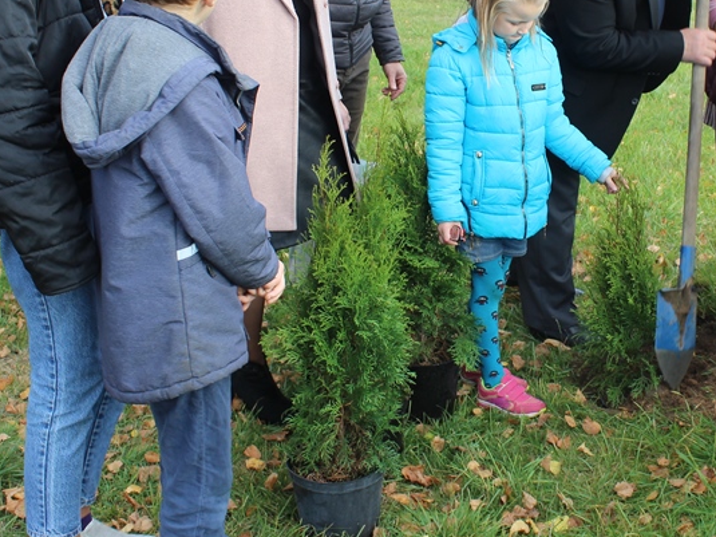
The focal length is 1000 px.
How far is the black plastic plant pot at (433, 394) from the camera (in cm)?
358.0
